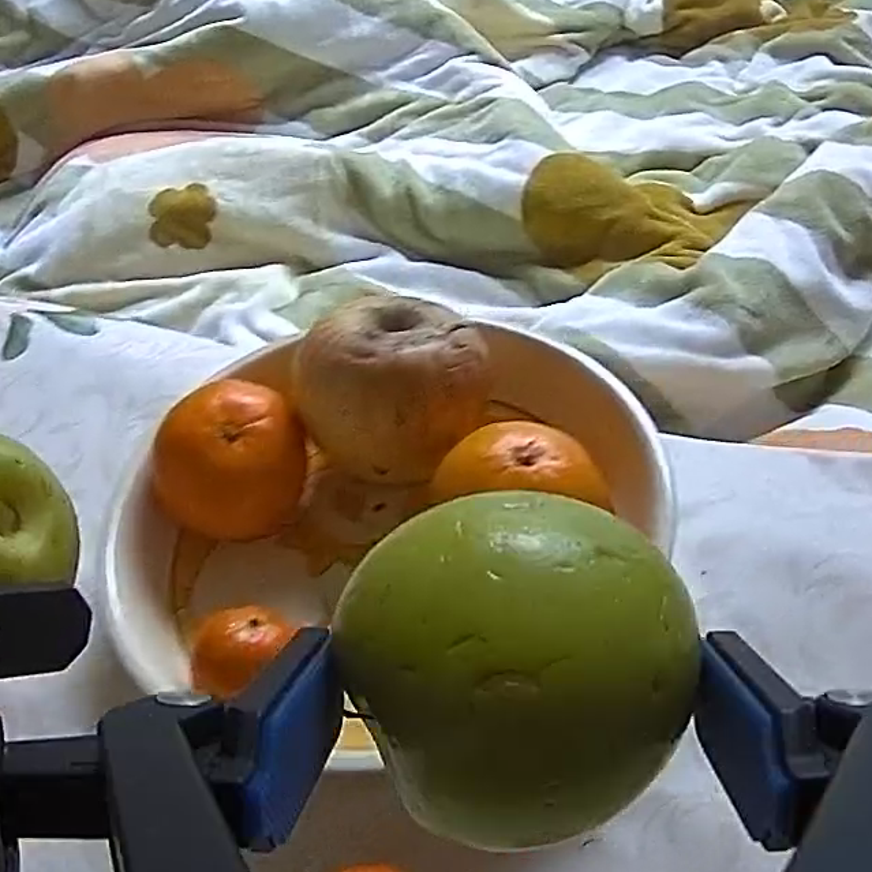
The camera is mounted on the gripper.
### In the picture, is the large green apple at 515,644 further left or further right than the bowl at 167,577?
right

### Relative to the large green apple, is the bowl at 167,577 closer to or farther from the camera?
farther

### Would a finger opening of 7 cm be too small for the large green apple?
no

